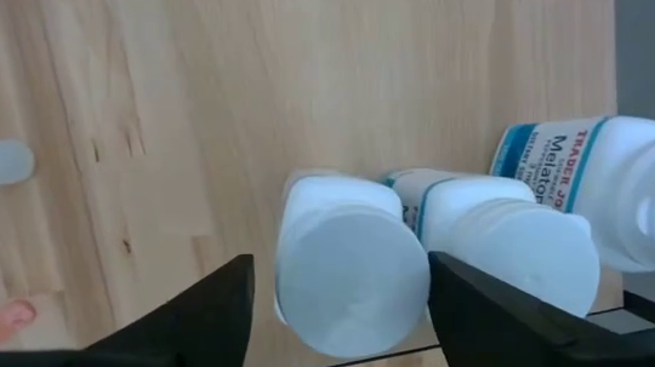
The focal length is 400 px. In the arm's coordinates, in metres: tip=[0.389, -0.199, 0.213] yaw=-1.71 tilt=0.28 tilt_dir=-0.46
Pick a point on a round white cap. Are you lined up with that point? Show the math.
Round white cap: pixel (352, 262)
Spot straight below the gripper: (341, 270)
Error right in the picture: about 0.000 m
Error up in the picture: about 0.005 m
Picture right, in the arm's axes = (cos(yaw), sin(yaw)) = (cos(-1.71), sin(-1.71)) = (-0.139, -0.990)
Picture up, in the arm's axes = (-sin(yaw), cos(yaw)) = (0.990, -0.139)
Move = error right * picture right + error up * picture up = 0.000 * (-0.139, -0.990) + 0.005 * (0.990, -0.139) = (0.005, -0.001) m
Goal = tip + move = (0.389, -0.199) + (0.005, -0.001) = (0.394, -0.200) m
Distance to move = sqrt(0.005^2 + (-0.001)^2) = 0.005 m
Lined up (within 0.02 m)? 0.005 < 0.02, so yes
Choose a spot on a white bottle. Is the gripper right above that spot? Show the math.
White bottle: pixel (603, 165)
Spot straight below the gripper: (341, 270)
Error right in the picture: about 0.085 m
Error up in the picture: about 0.029 m
Picture right, in the arm's axes = (cos(yaw), sin(yaw)) = (cos(-1.71), sin(-1.71)) = (-0.139, -0.990)
Picture up, in the arm's axes = (-sin(yaw), cos(yaw)) = (0.990, -0.139)
Move = error right * picture right + error up * picture up = 0.085 * (-0.139, -0.990) + 0.029 * (0.990, -0.139) = (0.017, -0.088) m
Goal = tip + move = (0.389, -0.199) + (0.017, -0.088) = (0.406, -0.287) m
Distance to move = sqrt(0.017^2 + (-0.088)^2) = 0.090 m
Lined up (within 0.02 m)? 0.090 >= 0.02, so no
